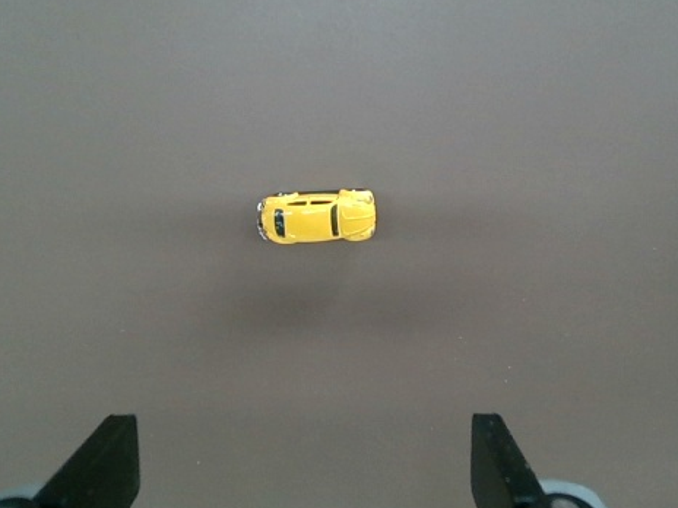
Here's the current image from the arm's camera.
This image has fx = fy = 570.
**Question:** Along the approach direction, how far is the car at (314, 218) past the fingertips?
[A] 3.7 cm
[B] 16.3 cm
[C] 7.7 cm
[D] 34.6 cm
**Answer:** D

